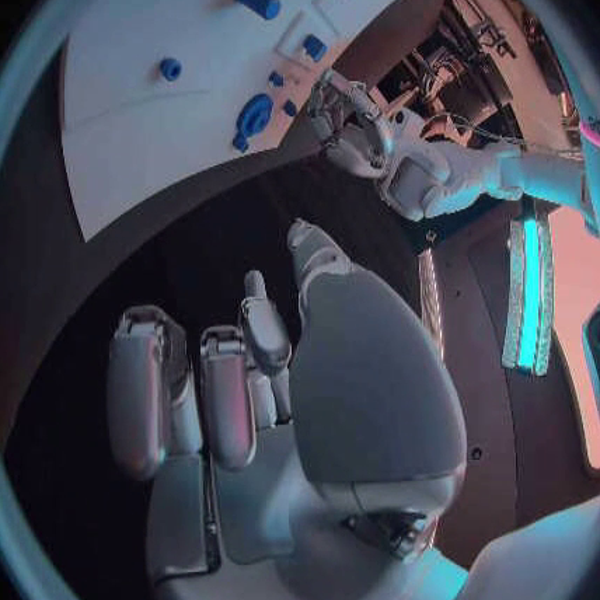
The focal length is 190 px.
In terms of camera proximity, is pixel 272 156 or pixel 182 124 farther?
pixel 272 156

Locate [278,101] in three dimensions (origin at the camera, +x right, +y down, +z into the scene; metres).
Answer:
(-0.037, -0.261, 0.245)

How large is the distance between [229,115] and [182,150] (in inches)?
2.76

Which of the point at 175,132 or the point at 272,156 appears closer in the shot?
the point at 175,132

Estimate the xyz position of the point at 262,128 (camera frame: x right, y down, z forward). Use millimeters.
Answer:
(-58, -213, 245)

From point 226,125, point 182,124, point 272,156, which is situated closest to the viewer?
point 182,124

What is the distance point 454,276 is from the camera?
1.823 metres

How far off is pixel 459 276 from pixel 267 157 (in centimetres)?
240.8

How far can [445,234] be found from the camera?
7.471 ft

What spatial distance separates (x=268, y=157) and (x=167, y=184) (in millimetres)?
296

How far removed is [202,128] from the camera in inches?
6.85

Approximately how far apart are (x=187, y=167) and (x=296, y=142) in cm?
37.7

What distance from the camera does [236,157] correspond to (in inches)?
11.18

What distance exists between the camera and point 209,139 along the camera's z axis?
19.9 cm

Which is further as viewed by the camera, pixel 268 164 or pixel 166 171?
pixel 268 164

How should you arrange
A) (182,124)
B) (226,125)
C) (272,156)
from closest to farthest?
(182,124) < (226,125) < (272,156)

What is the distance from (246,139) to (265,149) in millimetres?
119

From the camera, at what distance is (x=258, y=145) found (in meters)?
0.316

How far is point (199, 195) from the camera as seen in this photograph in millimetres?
294

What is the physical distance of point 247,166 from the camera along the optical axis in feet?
1.204

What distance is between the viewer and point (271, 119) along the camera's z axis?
0.905 ft

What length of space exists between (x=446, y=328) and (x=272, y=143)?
203.3cm

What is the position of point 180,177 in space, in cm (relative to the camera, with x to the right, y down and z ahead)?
(-15.9, -13.2, 20.3)
